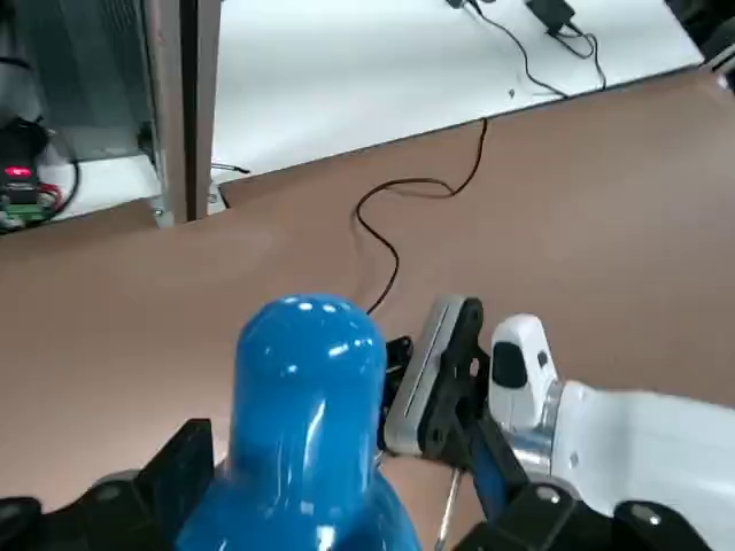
Input: please estimate depth for the blue lampshade at (308, 392)
Output: 132mm.
Input: how far is the point at (242, 292) from the blue lampshade at (308, 392) in real life
Output: 374mm.
Input: In this image, which is closer: the point at (37, 347) or the point at (573, 351)?
Output: The point at (37, 347).
Input: So how far away from us is the point at (64, 17) in this picture?
Output: 474mm.
Input: Looking at this photo, what's the depth of the point at (242, 292)?
Output: 485mm.
Input: Straight-line distance, the point at (683, 495) to the point at (581, 263)?
Output: 480mm.
Input: Guess how far the point at (683, 495) is from the lens.
Output: 241mm.
Input: What's the distance to the point at (581, 263) from the camera position?
Output: 673mm.
